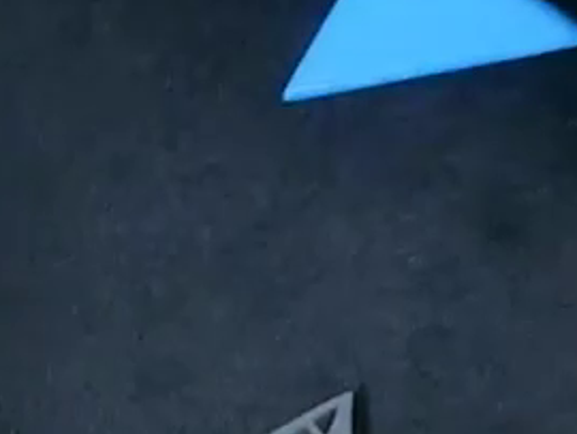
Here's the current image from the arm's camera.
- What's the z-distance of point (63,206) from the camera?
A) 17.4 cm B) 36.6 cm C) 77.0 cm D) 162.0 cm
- A
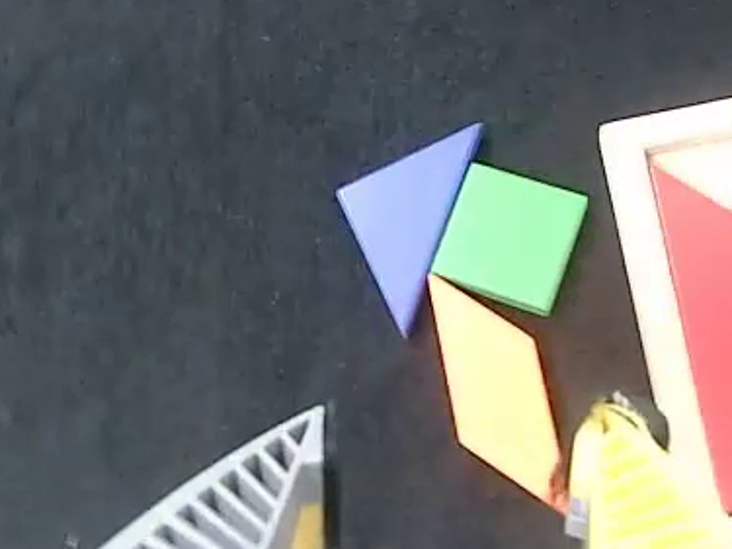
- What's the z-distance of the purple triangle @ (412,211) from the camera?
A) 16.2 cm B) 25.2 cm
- B
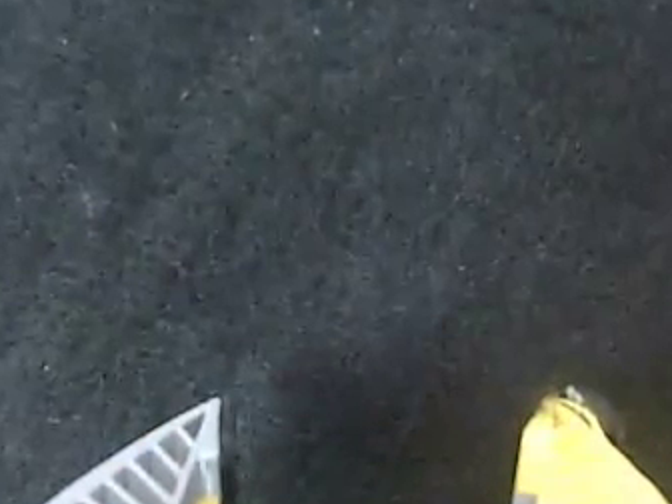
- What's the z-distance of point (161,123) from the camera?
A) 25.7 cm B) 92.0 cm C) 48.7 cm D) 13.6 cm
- D
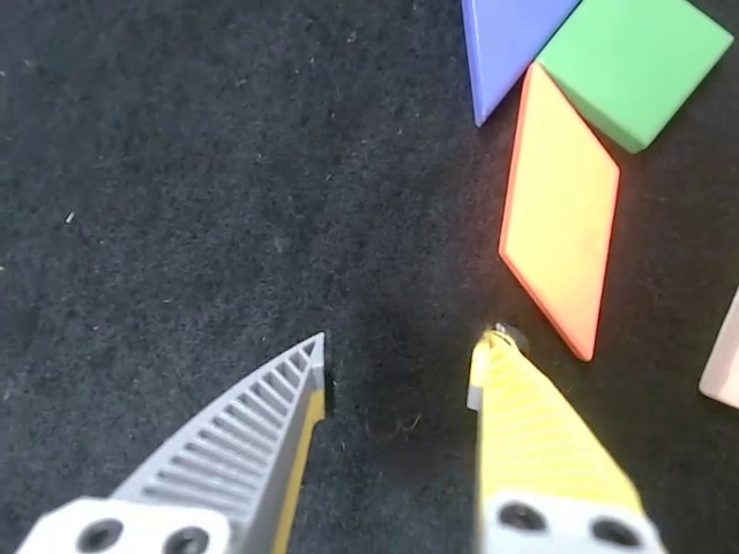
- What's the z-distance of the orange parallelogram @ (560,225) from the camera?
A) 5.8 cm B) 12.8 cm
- B
